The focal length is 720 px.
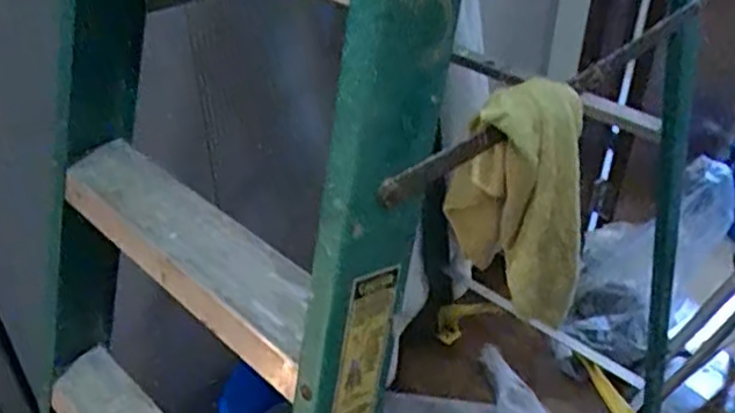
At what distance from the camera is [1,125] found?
79.9cm

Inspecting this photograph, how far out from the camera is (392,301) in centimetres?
54.6

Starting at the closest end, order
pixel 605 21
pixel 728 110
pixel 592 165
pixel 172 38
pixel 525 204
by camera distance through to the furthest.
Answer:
pixel 525 204
pixel 172 38
pixel 605 21
pixel 592 165
pixel 728 110

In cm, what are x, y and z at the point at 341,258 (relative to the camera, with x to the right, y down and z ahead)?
(-1.9, 3.7, 51.0)

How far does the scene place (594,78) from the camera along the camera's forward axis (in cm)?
158.0

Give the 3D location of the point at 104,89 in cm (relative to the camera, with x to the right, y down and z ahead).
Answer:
(-28.2, -12.5, 76.9)

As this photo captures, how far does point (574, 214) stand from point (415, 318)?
1046 millimetres

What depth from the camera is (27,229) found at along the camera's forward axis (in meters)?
0.919

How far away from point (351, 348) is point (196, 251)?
0.214 metres

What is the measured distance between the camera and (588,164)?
5.614 ft

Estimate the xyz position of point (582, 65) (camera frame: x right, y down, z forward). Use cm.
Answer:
(47.0, -30.8, 156.6)

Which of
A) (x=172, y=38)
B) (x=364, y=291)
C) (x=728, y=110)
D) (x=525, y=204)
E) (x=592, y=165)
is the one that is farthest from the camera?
(x=728, y=110)

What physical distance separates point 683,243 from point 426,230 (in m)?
0.555

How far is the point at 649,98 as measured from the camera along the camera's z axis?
1.628 meters

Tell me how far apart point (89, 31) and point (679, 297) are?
4.343ft

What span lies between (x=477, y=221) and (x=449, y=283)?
940mm

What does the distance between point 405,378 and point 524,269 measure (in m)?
1.166

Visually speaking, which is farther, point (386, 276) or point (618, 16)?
point (618, 16)

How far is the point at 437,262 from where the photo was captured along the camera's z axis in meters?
1.537

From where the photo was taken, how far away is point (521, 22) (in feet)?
4.982

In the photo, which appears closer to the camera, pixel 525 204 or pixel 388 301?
pixel 388 301

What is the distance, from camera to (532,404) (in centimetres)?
155.1

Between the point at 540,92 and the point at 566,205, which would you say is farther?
the point at 566,205
